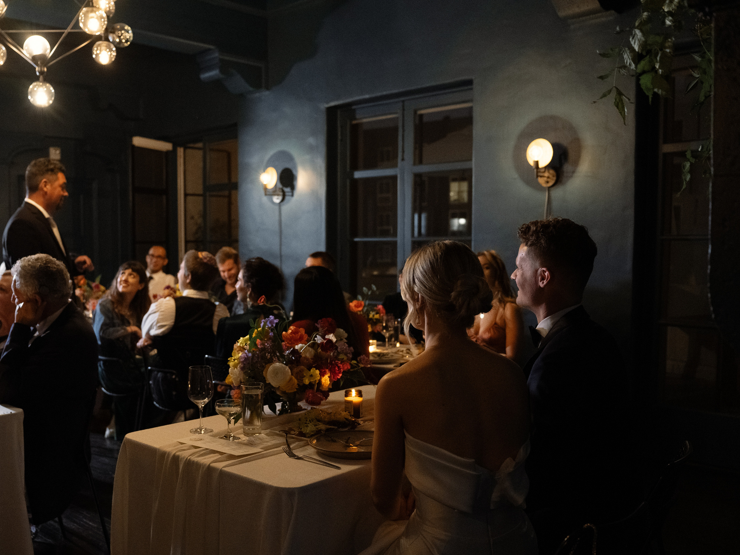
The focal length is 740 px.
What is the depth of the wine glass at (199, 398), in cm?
235.5
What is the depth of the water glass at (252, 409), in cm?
228.1
